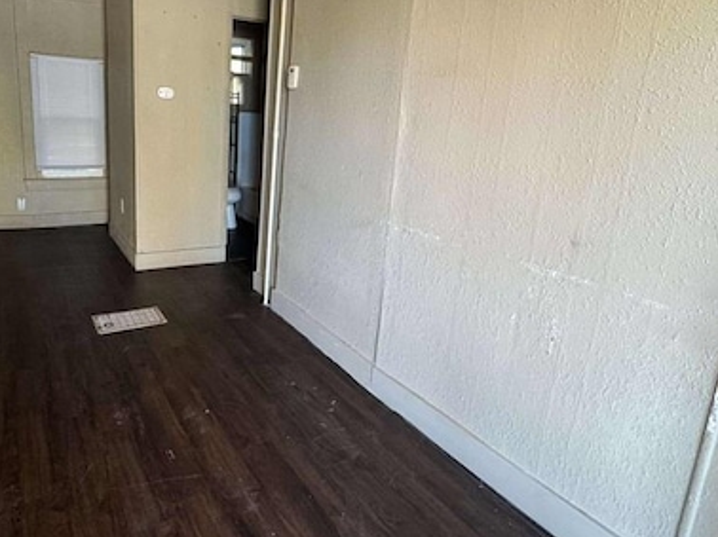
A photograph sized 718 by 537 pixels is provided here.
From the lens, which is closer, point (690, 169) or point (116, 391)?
point (690, 169)

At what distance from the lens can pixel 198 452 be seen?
1.96m

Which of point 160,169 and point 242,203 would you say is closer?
point 160,169

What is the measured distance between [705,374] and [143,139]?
3574 mm

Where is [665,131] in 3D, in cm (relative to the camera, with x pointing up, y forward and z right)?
(39, 145, 82)

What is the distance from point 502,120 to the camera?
1817 mm

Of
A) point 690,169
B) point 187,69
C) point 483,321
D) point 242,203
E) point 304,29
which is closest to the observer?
point 690,169

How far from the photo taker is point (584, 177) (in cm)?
164

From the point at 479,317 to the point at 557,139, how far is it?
729 mm

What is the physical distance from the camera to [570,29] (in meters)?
1.59

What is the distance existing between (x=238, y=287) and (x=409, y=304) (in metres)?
1.84

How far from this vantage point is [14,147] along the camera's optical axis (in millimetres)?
4187

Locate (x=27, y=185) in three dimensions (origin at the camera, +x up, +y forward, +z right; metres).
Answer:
(0.85, 4.36, -3.41)

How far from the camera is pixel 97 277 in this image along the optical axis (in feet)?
11.6

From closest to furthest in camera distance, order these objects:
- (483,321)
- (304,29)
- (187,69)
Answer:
(483,321) → (304,29) → (187,69)

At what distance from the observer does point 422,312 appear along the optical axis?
2250mm

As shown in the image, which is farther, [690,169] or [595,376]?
[595,376]

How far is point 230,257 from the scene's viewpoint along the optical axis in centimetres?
446

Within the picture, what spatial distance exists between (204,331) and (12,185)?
10.2 feet

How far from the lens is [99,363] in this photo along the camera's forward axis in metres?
2.44

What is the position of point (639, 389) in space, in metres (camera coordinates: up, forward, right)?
(-0.34, 1.62, 0.80)

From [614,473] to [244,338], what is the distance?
1937 mm

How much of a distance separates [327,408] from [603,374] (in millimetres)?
1200
